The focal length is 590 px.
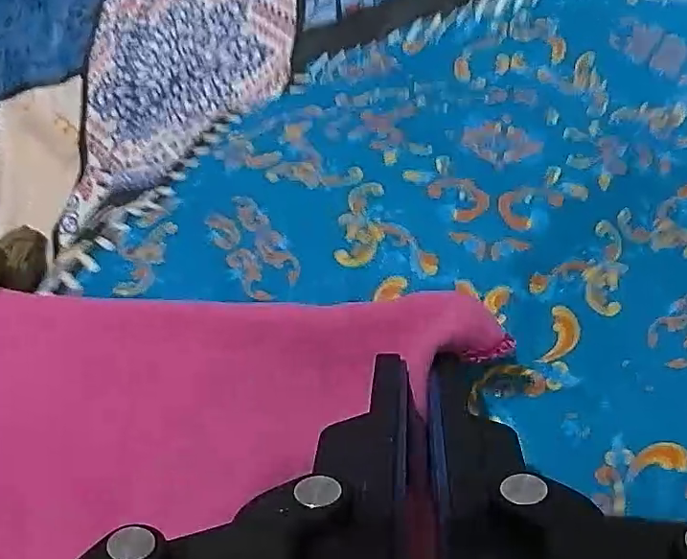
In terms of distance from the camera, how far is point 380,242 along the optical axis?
164 mm

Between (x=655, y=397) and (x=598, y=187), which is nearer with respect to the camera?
(x=655, y=397)

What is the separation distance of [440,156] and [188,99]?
0.789ft

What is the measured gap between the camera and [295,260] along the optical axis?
16.5cm

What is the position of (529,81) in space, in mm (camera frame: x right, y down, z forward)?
(81, -86, 240)

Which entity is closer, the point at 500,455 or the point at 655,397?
the point at 500,455

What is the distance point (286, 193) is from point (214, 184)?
3.0cm

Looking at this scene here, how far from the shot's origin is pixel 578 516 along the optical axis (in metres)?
0.071

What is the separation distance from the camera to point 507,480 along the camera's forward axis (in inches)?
3.12

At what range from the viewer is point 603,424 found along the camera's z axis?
5.34 inches

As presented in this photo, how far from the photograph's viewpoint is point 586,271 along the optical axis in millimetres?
157

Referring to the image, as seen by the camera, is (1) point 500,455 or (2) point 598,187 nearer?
(1) point 500,455

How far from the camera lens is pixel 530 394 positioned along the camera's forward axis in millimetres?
139

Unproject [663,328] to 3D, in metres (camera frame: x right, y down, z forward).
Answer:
(0.089, 0.015, 0.149)

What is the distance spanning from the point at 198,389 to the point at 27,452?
0.052 metres

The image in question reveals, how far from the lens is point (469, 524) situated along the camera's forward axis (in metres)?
0.076

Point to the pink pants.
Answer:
(119,421)

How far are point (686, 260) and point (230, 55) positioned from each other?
309 mm
